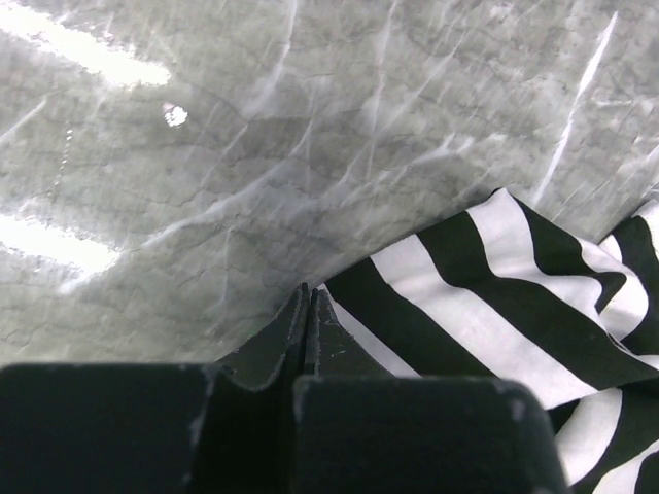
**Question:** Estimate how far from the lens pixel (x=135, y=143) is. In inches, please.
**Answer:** 4.8

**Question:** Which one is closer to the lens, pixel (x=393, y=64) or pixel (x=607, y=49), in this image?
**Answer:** pixel (x=393, y=64)

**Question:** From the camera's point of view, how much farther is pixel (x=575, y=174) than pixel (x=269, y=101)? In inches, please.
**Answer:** 1.9

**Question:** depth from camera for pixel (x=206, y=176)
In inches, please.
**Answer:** 5.1

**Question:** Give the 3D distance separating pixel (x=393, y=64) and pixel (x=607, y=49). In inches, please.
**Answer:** 3.8

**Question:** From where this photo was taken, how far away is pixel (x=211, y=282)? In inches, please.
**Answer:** 5.5

